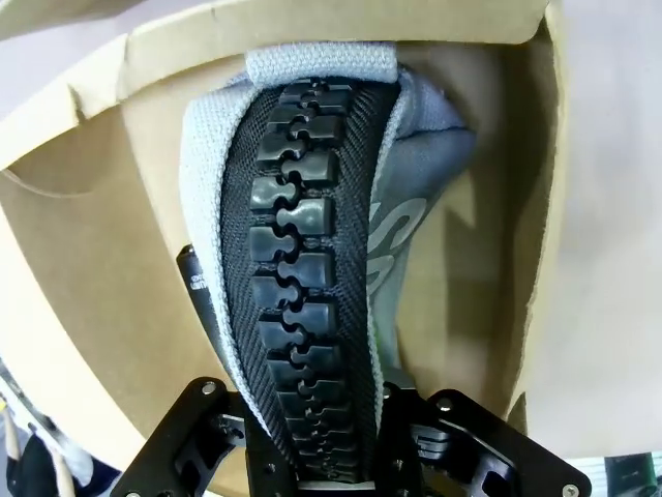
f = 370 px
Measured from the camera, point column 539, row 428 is 212 millimetres away.
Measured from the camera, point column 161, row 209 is 194 millimetres away.
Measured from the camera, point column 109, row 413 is 179 millimetres away.
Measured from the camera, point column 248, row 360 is 76 millimetres away.
